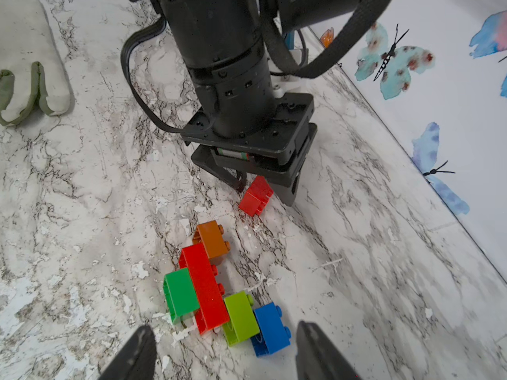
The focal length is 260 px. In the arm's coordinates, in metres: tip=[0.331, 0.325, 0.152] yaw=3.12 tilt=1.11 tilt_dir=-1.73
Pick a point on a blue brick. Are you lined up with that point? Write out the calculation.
Blue brick: pixel (272, 340)
Going straight down, the gripper lands at: (175, 371)
Error right in the picture ≈ 0.069 m
Error up in the picture ≈ 0.019 m
Picture right, in the arm's axes = (cos(yaw), sin(yaw)) = (cos(3.12), sin(3.12)) = (-1.000, 0.022)
Picture up, in the arm's axes = (-sin(yaw), cos(yaw)) = (-0.022, -1.000)
Move = error right × picture right + error up × picture up = 0.069 × (-1.000, 0.022) + 0.019 × (-0.022, -1.000) = (-0.069, -0.017) m
New position = tip + move = (0.331, 0.325) + (-0.069, -0.017) = (0.262, 0.308) m
Distance to move = √((-0.069)² + (-0.017)²) = 0.071 m
Lined up (within 0.02 m)? 0.071 ≥ 0.02, so no
